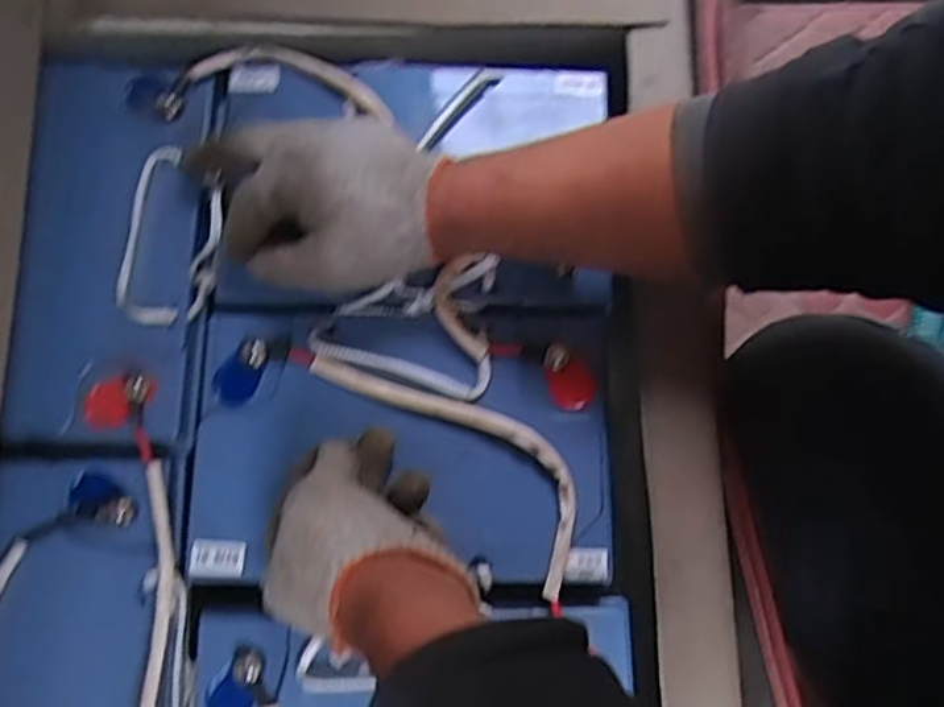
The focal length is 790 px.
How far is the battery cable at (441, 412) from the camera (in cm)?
46.9
